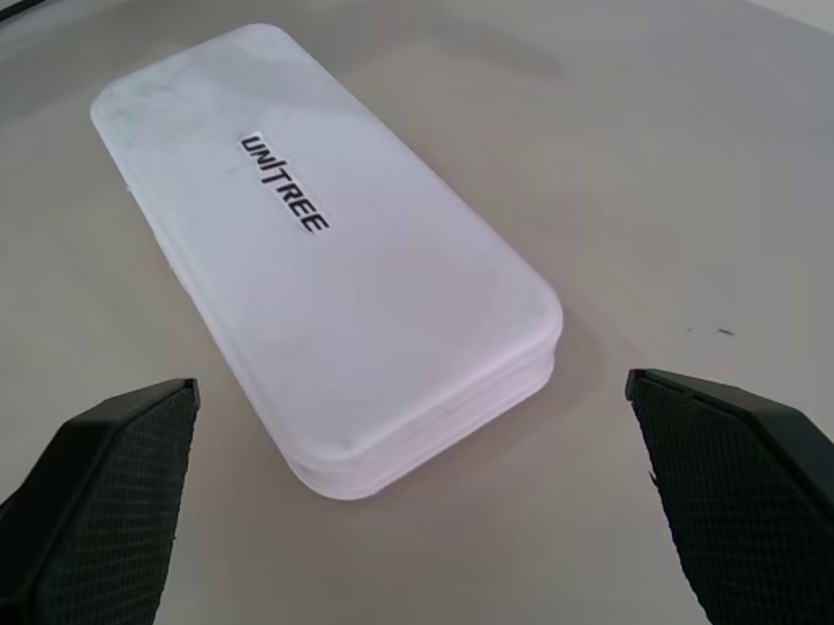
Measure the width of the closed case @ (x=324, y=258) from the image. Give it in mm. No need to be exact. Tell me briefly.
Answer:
I'd say 83 millimeters.
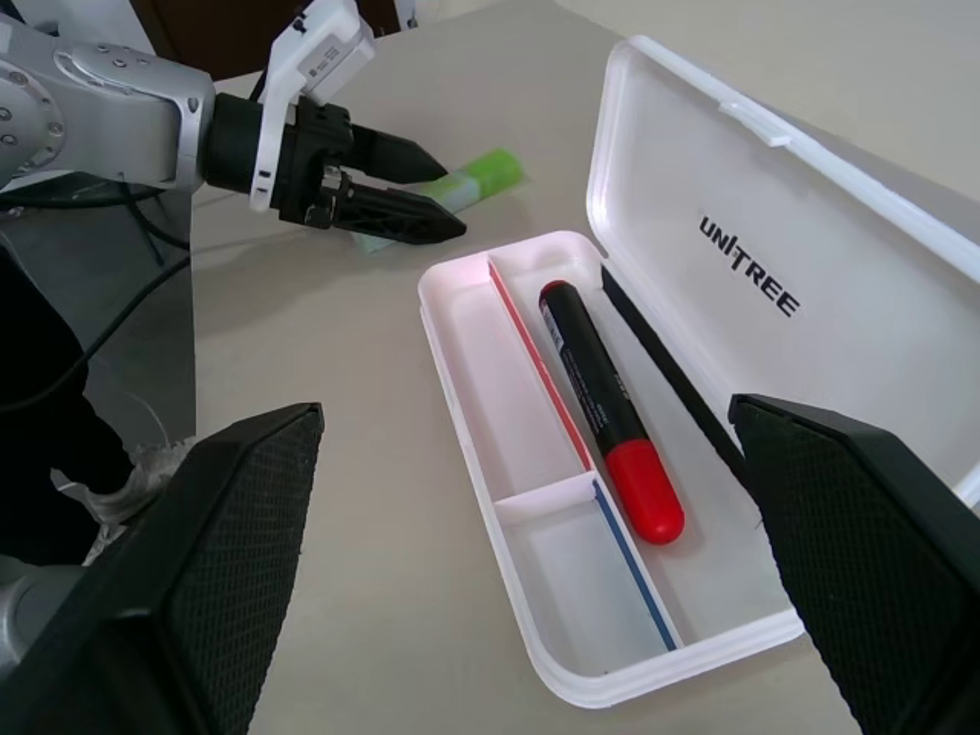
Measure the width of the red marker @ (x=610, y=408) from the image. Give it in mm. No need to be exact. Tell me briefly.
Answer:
I'd say 17 millimeters.
